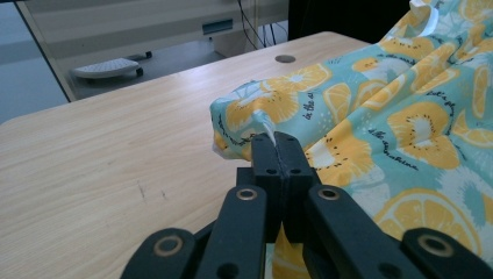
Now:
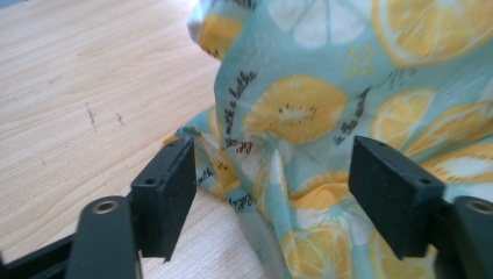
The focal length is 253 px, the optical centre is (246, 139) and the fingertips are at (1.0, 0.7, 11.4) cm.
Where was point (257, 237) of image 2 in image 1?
out of view
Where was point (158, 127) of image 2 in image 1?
[193, 202]
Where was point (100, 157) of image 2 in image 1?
[150, 223]
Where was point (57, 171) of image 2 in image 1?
[118, 232]
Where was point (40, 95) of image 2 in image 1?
[101, 173]
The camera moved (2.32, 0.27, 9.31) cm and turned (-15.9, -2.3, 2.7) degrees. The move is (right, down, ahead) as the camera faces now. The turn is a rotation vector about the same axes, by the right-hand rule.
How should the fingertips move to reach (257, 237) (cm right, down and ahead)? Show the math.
In image 1: out of view, so can't triangulate
Depth by eye ≈ 14.0 cm
Right of the camera = (x − centre x) × depth / focal length = (257 − 246) × 14.0 / 253 = 0.6 cm
Down from the camera = (y − centre y) × depth / focal length = (237 − 139) × 14.0 / 253 = 5.4 cm
Offset = (right, down, depth) − fingertips = (0.6, 5.4, 14.0) − (1.0, 0.7, 11.4) = (-0.4, 4.7, 2.6) cm
Between the fingers? no
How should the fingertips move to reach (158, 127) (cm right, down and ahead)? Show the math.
In image 1: (193, 202)
Lens distortion: small
Without the rotation = (193, 202) rotated by (15.9, 2.3, -2.7) degrees = (206, 132)
Shift in x = 206 − 158 = 48 px
Pixels from centre = 206 − 246 = -40 px
Depth = (focal length × move right − pixels from centre × move ahead) / shift = (253 × 2.32 − (-40) × 9.31) / 48 = (586.96 − (-372.4)) / 48 = 959.36 / 48 = 20.0 cm
Right of the camera = (x − centre x) × depth / focal length = (158 − 246) × 20.0 / 253 = -7.0 cm
Down from the camera = (y − centre y) × depth / focal length = (127 − 139) × 20.0 / 253 = -0.9 cm
Offset = (right, down, depth) − fingertips = (-7.0, -0.9, 20.0) − (1.0, 0.7, 11.4) = (-8.0, -1.6, 8.6) cm
Between the fingers? no
